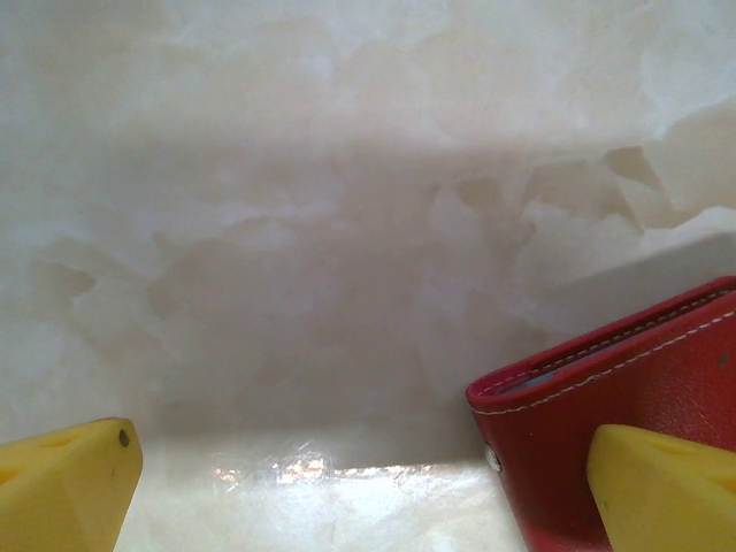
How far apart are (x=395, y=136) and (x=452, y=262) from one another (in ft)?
0.105

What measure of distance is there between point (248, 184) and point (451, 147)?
1.84 inches

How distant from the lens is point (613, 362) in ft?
0.308

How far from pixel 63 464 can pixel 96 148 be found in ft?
0.215

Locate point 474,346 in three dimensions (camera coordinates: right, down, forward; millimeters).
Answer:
(27, 16, 109)

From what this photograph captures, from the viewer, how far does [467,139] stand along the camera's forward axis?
104mm

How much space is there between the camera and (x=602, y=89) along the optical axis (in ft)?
0.341

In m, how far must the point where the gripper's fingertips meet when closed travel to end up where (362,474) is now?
0.021

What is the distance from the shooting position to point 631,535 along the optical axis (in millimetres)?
81

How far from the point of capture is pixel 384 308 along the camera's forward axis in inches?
4.20

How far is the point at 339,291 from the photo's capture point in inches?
4.16

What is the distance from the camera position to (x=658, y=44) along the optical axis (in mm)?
104

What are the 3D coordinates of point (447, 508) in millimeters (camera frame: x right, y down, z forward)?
(22, 57, 113)

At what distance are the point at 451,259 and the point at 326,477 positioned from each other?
0.061 metres

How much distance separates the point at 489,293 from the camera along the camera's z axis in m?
0.108

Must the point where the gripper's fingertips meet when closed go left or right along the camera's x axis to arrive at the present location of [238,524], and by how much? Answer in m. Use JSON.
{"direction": "left", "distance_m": 0.031}

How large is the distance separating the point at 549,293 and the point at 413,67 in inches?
2.42

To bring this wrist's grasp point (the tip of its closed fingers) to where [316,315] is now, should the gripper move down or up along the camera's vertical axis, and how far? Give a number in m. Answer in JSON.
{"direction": "up", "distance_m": 0.026}

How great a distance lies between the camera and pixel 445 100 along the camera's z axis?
0.336 feet

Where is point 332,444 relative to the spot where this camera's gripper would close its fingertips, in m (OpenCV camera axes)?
(-0.007, 0.006, 0.016)

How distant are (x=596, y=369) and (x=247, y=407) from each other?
7.8 cm

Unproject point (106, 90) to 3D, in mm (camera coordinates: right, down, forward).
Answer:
(-56, -42, 98)
